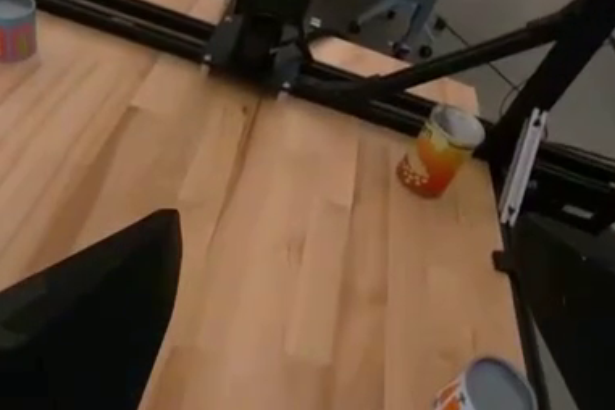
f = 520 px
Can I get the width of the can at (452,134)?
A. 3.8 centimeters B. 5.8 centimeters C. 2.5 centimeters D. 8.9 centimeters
B

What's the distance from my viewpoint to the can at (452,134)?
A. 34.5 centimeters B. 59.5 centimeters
B

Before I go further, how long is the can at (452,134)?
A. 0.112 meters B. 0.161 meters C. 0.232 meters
A

